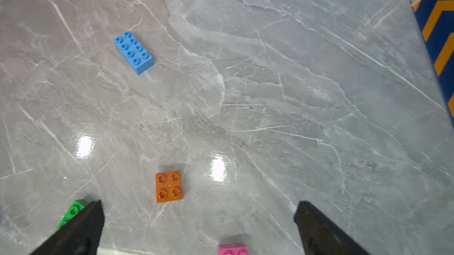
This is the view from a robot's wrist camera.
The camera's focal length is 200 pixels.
Along the approach direction, how far must the gripper still advance to reach the pink brick at (234, 253) (inches)? -> 2.6 inches
Looking at this photo, what's the depth of the light-blue lego brick at (139, 59) (inches)? -> 12.2 inches
Which side would I find the orange brick at (168, 180) on relative to my fingers, left or right? -> Left
Tell me whether the hand should shift up or down, as the wrist camera sees it, to point at the pink brick at (234, 253). -> Down
If the end effector should aim straight at the light-blue lego brick at (139, 59), what in-plane move is needed (inches)? -> Left by 3.8 inches, up by 0.0 inches
lateral offset of the pink brick at (234, 253) from the gripper fingers (inches)? -> Right by 1.5 inches
